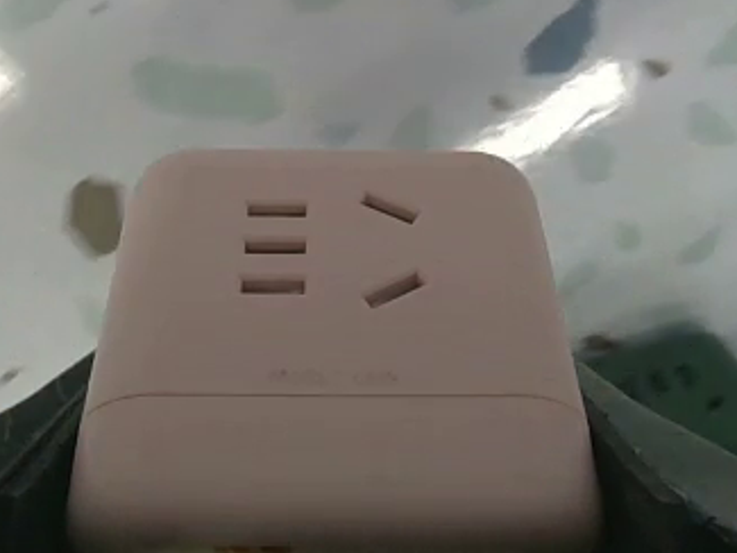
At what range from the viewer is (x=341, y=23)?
0.187m

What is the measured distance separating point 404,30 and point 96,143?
7.2 cm

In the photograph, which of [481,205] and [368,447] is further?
[481,205]

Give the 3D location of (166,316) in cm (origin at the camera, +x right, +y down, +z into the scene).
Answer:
(-2.3, 0.5, 10.2)

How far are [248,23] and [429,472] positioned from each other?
0.123m

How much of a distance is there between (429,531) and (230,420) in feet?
0.077

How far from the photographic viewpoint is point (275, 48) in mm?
189

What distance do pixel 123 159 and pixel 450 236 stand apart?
4.20 inches

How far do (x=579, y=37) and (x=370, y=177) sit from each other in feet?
0.302

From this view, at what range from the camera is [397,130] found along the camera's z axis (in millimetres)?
198

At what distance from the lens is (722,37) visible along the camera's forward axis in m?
0.194

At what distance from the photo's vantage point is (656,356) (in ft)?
0.714

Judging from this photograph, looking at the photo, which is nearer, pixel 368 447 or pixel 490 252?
pixel 368 447

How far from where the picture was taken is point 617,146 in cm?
20.4

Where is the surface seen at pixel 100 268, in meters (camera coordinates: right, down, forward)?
(-0.063, -0.002, 0.208)

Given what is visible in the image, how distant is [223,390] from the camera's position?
0.096 m

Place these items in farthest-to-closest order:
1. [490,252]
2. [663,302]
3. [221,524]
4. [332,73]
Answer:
[663,302], [332,73], [490,252], [221,524]

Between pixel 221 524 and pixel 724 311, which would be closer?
pixel 221 524

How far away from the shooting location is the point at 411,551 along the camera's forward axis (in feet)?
0.302

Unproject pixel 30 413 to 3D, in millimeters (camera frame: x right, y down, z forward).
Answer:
(-40, 16, 105)

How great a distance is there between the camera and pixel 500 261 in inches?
4.43

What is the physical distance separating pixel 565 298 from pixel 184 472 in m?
0.147

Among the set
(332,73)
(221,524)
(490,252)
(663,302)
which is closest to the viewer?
(221,524)
